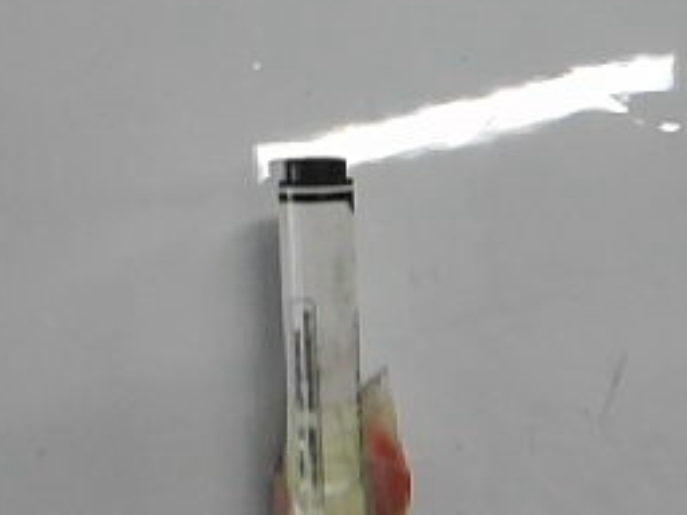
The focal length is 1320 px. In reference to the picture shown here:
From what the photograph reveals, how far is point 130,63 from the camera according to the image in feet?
0.931

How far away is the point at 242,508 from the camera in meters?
0.294

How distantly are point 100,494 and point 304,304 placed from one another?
0.209 feet

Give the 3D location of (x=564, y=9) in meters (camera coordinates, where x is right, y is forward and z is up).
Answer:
(0.050, 0.294, 0.056)

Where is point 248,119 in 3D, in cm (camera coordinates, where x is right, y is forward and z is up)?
(-2.0, 28.7, 3.0)

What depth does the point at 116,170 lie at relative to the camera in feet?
0.936

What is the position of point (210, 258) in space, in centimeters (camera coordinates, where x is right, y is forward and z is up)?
(-2.8, 28.9, 0.0)

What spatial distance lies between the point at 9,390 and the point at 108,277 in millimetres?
31

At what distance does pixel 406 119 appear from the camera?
0.957 ft

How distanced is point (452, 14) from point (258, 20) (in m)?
0.042

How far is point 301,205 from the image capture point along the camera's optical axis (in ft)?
0.870

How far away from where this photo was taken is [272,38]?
0.286 meters

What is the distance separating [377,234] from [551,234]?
1.58 inches

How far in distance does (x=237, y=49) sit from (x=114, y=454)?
0.297 ft

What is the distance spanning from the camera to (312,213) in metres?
0.266

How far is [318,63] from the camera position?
28.8 centimetres

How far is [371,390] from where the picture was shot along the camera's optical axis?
29.0cm

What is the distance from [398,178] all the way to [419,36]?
0.104 feet
